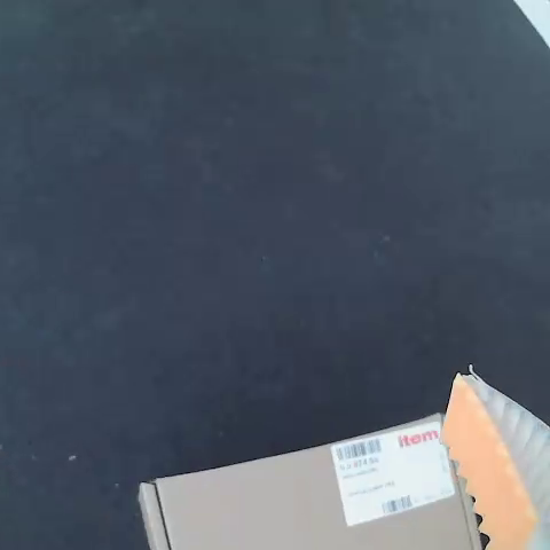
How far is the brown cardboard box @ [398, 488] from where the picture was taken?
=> 309 mm
